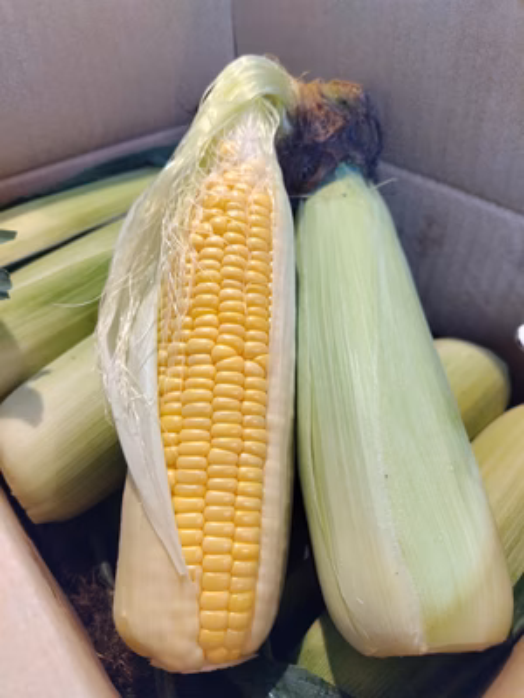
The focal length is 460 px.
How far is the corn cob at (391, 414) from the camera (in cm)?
20.6
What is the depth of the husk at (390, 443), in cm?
20.6
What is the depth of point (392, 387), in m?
0.174
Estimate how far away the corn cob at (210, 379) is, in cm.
19.8
